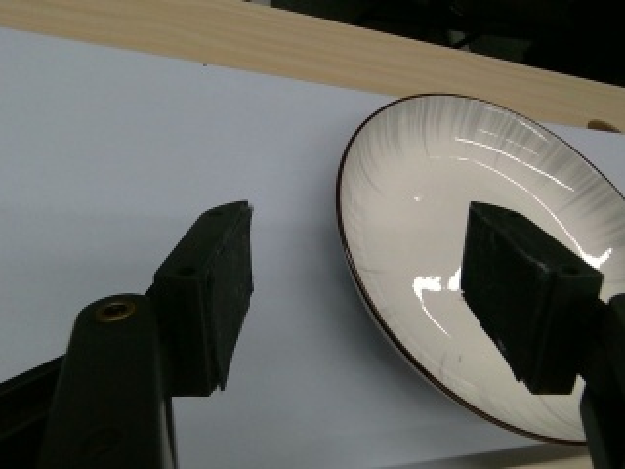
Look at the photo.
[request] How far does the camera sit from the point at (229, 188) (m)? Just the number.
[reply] 0.204
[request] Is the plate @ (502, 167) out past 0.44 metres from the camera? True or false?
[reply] false
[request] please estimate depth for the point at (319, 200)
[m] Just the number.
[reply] 0.216
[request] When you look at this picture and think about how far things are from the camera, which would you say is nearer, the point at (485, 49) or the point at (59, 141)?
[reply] point at (59, 141)
